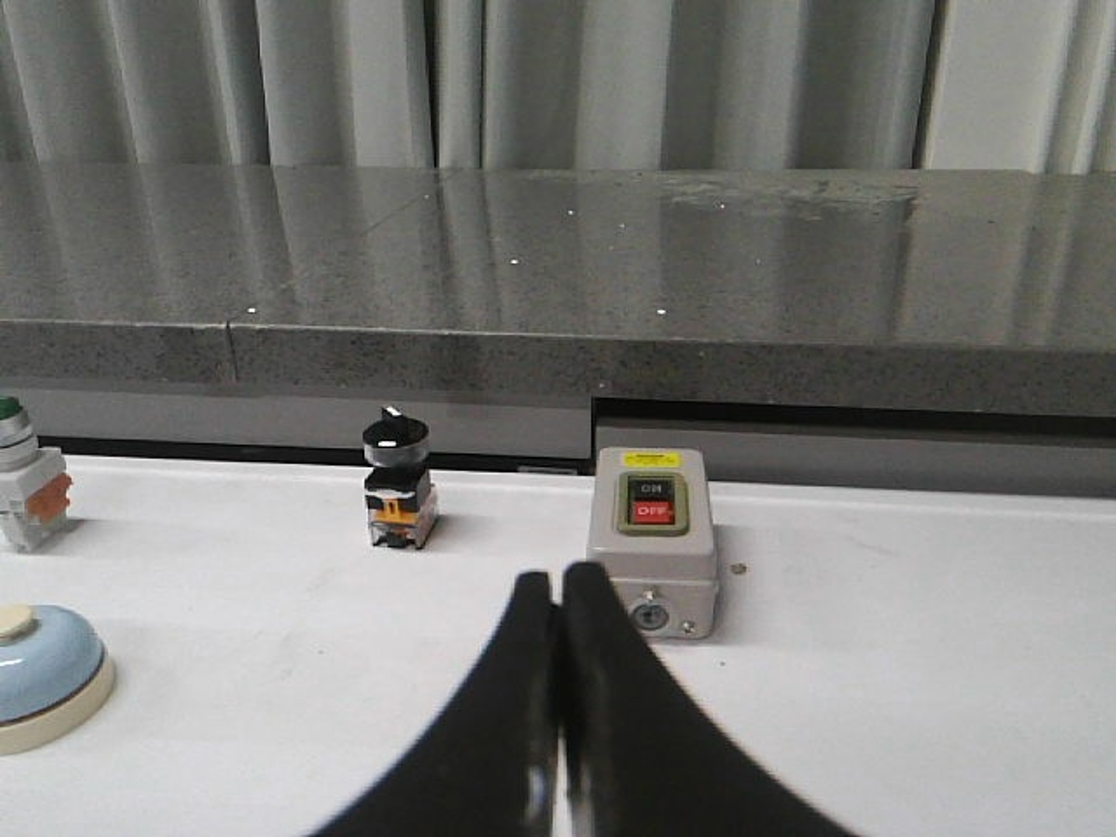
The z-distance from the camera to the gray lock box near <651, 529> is thirty-nine centimetres.
